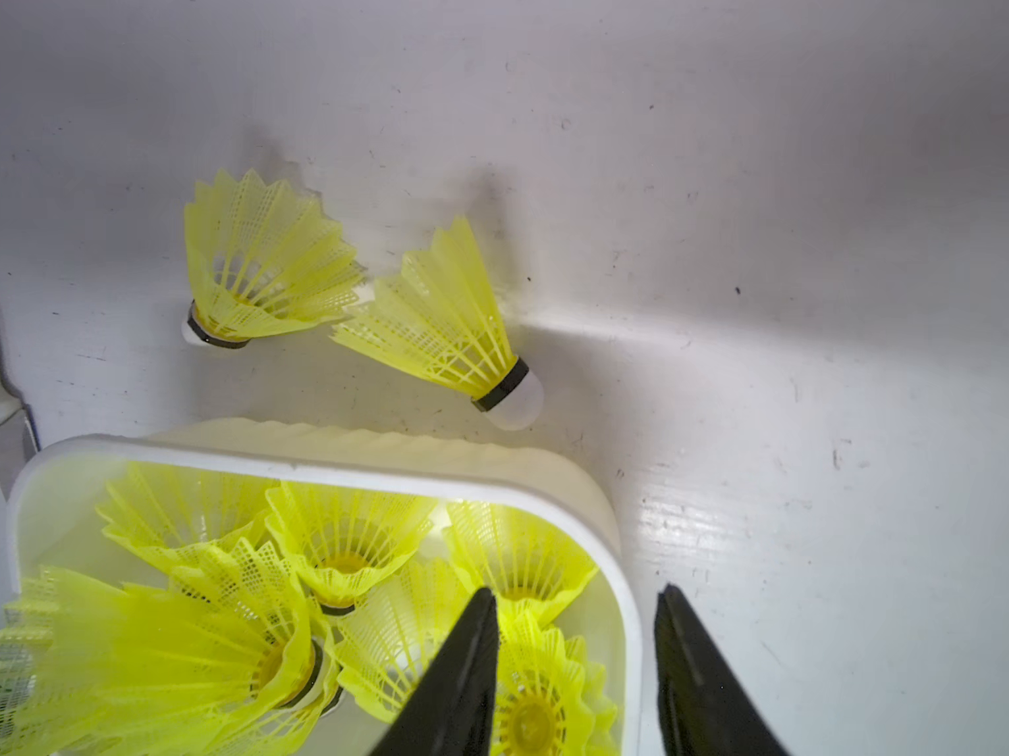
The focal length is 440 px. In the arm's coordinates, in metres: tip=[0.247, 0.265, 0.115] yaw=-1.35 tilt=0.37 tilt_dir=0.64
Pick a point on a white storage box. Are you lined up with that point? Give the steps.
White storage box: at (45, 529)
Going straight down, the gripper lands at: (604, 450)
Error right in the image ≈ -0.211 m
Error up in the image ≈ -0.023 m
Image right, in the arm's axes = (cos(yaw), sin(yaw)) = (cos(-1.35), sin(-1.35)) = (0.219, -0.976)
Image up, in the arm's axes = (-sin(yaw), cos(yaw)) = (0.976, 0.219)
Move = error right × image right + error up × image up = -0.211 × (0.219, -0.976) + (-0.023) × (0.976, 0.219) = (-0.069, 0.201) m
New position = tip + move = (0.247, 0.265) + (-0.069, 0.201) = (0.178, 0.466) m
Length of the move = √((-0.069)² + 0.201²) = 0.213 m
Lined up (within 0.02 m)? 0.213 ≥ 0.02, so no
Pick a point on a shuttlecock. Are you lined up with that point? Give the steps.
Shuttlecock: at (273, 272)
Going straight down, the gripper lands at: (604, 450)
Error right in the image ≈ -0.136 m
Error up in the image ≈ 0.070 m
Image right, in the arm's axes = (cos(yaw), sin(yaw)) = (cos(-1.35), sin(-1.35)) = (0.219, -0.976)
Image up, in the arm's axes = (-sin(yaw), cos(yaw)) = (0.976, 0.219)
Move = error right × image right + error up × image up = -0.136 × (0.219, -0.976) + 0.070 × (0.976, 0.219) = (0.039, 0.148) m
New position = tip + move = (0.247, 0.265) + (0.039, 0.148) = (0.286, 0.413) m
Length of the move = √(0.039² + 0.148²) = 0.153 m
Lined up (within 0.02 m)? 0.153 ≥ 0.02, so no
